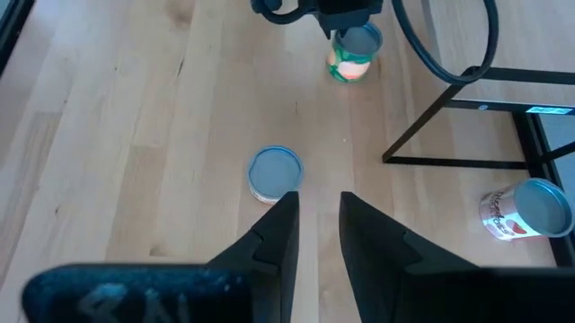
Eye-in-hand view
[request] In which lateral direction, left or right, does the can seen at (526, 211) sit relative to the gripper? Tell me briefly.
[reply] That's right.
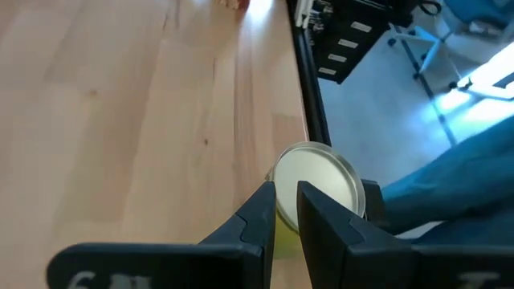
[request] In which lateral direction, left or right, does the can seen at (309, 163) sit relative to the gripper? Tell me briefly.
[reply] That's right.
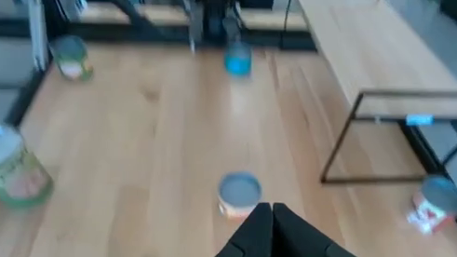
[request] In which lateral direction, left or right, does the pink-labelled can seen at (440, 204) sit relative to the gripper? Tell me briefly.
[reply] That's right.
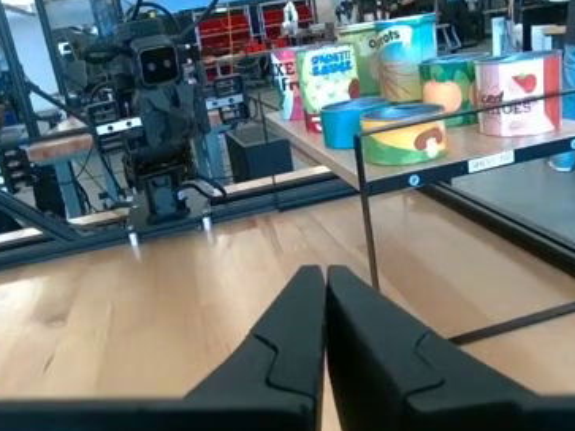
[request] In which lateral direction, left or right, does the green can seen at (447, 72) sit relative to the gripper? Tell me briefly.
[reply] That's right.
